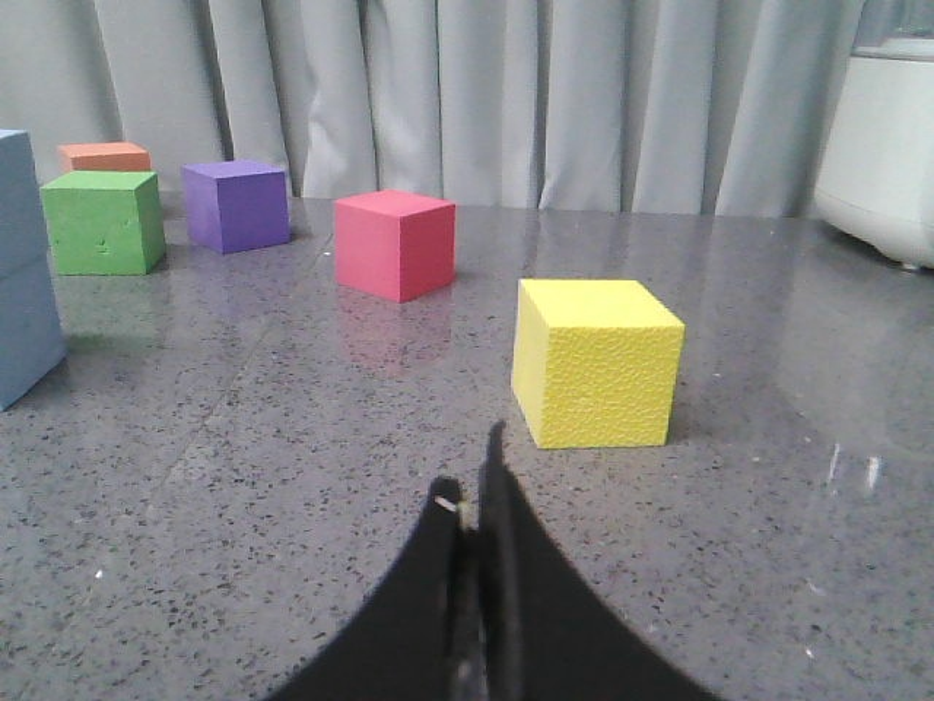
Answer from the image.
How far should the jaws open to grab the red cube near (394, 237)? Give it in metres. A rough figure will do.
around 0.08 metres

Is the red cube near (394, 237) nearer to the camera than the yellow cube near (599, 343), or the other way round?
the yellow cube

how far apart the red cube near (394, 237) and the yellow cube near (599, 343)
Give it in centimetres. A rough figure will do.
around 20 centimetres

